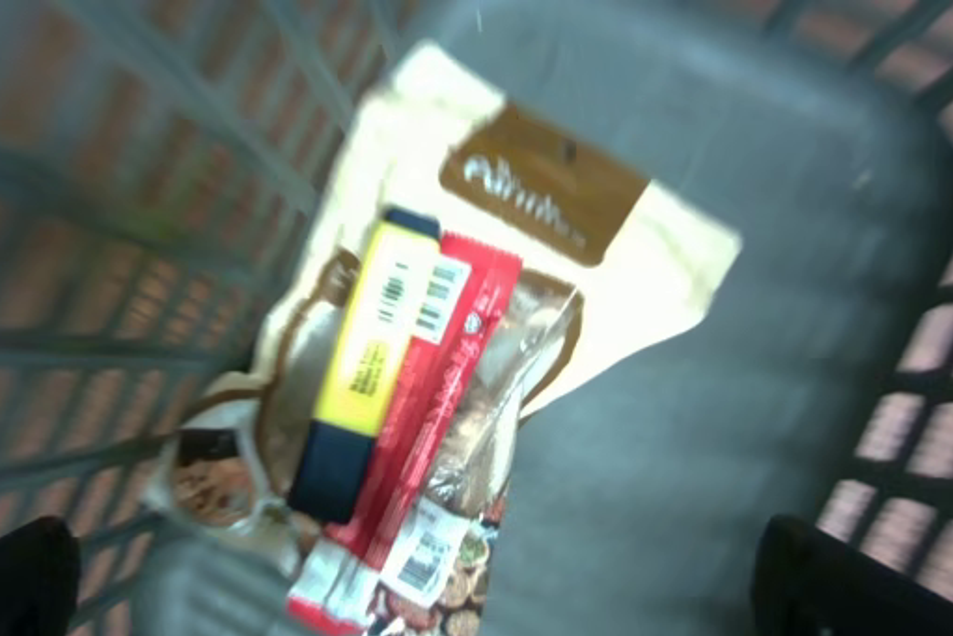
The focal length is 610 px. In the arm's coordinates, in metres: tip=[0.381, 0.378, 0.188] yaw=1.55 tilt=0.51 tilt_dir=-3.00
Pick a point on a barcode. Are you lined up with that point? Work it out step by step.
Barcode: pixel (424, 566)
Where the gripper would land: (425, 447)
Gap right in the picture ≈ 0.000 m
Gap up in the picture ≈ -0.045 m
Picture right, in the arm's axes = (cos(yaw), sin(yaw)) = (cos(1.55), sin(1.55)) = (0.021, 1.000)
Picture up, in the arm's axes = (-sin(yaw), cos(yaw)) = (-1.000, 0.021)
Move = gap right * picture right + gap up * picture up = 0.000 * (0.021, 1.000) + (-0.045) * (-1.000, 0.021) = (0.045, -0.001) m
New position = tip + move = (0.381, 0.378) + (0.045, -0.001) = (0.426, 0.377) m
Distance to move = sqrt(0.045^2 + (-0.001)^2) = 0.045 m
Lined up (within 0.02 m)? 0.045 >= 0.02, so no
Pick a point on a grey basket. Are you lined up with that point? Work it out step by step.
Grey basket: pixel (68, 150)
Where the gripper would land: (425, 447)
Gap right in the picture ≈ -0.073 m
Gap up in the picture ≈ 0.074 m
Picture right, in the arm's axes = (cos(yaw), sin(yaw)) = (cos(1.55), sin(1.55)) = (0.021, 1.000)
Picture up, in the arm's axes = (-sin(yaw), cos(yaw)) = (-1.000, 0.021)
Move = gap right * picture right + gap up * picture up = -0.073 * (0.021, 1.000) + 0.074 * (-1.000, 0.021) = (-0.076, -0.071) m
New position = tip + move = (0.381, 0.378) + (-0.076, -0.071) = (0.305, 0.307) m
Distance to move = sqrt((-0.076)^2 + (-0.071)^2) = 0.104 m
Lined up (within 0.02 m)? 0.104 >= 0.02, so no
